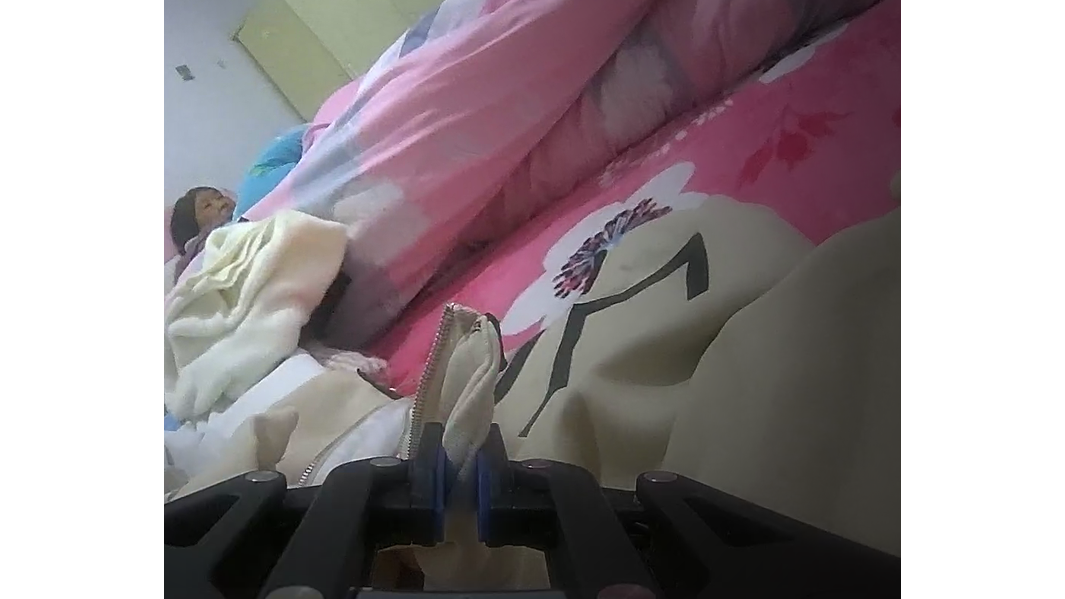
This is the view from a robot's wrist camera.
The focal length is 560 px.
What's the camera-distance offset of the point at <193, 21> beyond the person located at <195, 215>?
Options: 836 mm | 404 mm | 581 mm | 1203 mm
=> 581 mm
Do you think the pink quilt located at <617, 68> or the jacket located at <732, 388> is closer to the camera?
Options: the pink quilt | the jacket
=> the jacket
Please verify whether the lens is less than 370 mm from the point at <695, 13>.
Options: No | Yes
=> No
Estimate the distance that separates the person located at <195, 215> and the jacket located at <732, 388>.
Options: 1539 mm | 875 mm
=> 1539 mm
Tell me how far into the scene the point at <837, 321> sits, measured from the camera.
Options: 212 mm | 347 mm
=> 212 mm
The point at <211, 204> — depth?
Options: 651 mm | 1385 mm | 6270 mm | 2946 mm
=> 1385 mm
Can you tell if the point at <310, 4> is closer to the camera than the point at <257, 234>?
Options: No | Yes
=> No
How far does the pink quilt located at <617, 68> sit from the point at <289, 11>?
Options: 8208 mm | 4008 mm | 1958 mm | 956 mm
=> 1958 mm
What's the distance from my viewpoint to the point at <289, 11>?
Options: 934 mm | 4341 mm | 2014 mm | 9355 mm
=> 2014 mm
